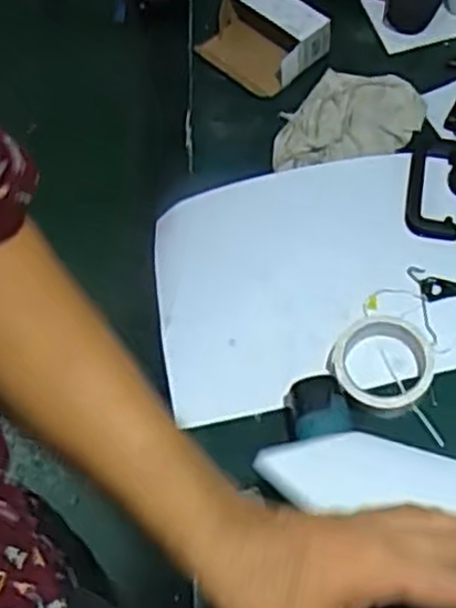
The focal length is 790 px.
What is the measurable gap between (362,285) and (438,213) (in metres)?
0.124

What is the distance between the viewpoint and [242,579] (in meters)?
0.397

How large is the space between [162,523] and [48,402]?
0.085 m

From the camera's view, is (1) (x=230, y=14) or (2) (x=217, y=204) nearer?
(2) (x=217, y=204)

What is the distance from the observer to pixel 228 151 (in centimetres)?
92.0

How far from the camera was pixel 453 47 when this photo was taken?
0.969m

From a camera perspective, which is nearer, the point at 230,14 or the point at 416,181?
the point at 416,181

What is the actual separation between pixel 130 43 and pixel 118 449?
1722 mm

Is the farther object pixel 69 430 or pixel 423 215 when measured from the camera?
pixel 423 215

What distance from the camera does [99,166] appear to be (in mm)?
2139

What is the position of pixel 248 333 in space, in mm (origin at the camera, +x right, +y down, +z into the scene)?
(21, 30, 805)

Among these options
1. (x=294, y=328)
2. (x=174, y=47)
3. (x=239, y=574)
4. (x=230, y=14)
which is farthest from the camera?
(x=174, y=47)

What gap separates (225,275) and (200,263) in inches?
1.17

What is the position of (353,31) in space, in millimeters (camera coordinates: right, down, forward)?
(158, -344, 976)

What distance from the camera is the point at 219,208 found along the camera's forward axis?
0.875 m

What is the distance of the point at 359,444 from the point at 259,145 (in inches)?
14.92

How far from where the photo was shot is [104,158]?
2.116 metres

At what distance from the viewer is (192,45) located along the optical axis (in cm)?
97.3

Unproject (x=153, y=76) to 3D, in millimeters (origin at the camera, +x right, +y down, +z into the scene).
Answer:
(-183, -559, 1943)

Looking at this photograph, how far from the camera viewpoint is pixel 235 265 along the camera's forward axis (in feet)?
2.765

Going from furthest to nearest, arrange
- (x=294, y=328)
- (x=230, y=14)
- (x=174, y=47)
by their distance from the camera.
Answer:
(x=174, y=47)
(x=230, y=14)
(x=294, y=328)

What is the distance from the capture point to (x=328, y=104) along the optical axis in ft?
2.944

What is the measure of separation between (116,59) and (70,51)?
195 mm
